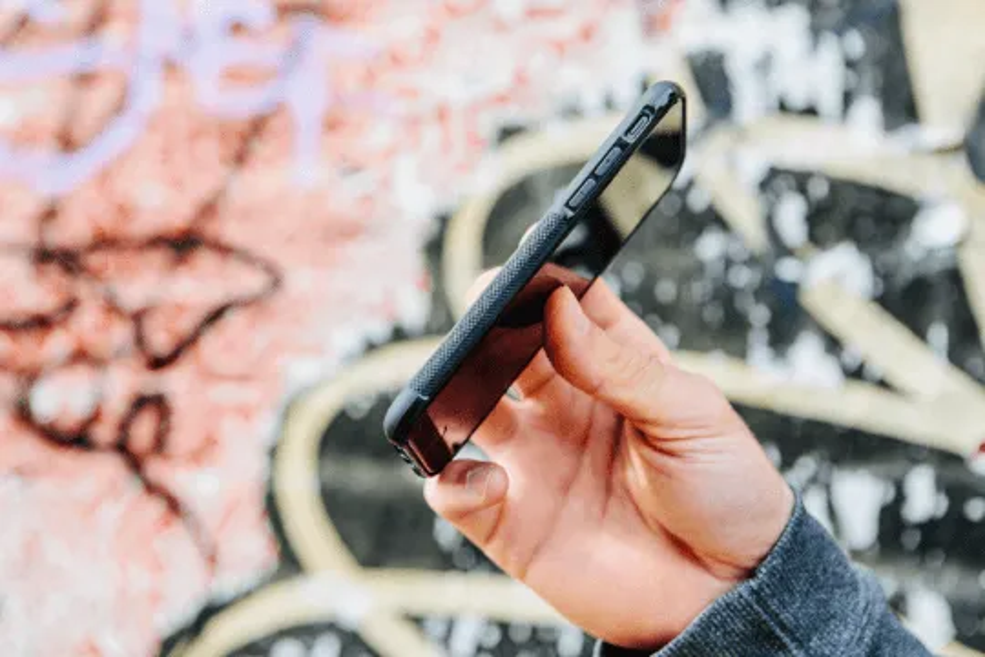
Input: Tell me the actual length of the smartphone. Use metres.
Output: 0.144 m.
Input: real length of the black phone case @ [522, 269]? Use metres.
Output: 0.134 m.
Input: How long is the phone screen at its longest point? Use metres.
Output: 0.146 m.
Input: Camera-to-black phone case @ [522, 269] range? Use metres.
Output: 0.372 m.
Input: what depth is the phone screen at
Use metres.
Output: 0.397 m.
